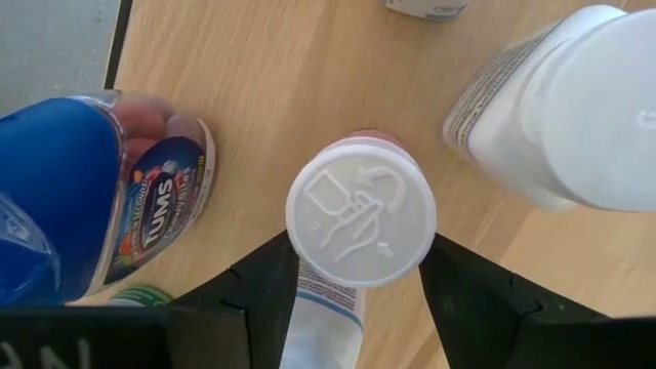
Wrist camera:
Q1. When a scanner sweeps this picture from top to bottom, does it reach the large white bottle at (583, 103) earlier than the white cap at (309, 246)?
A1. yes

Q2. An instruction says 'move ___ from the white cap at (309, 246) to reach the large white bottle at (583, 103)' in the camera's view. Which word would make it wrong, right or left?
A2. left

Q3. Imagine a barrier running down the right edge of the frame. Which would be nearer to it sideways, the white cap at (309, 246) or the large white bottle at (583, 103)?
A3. the large white bottle

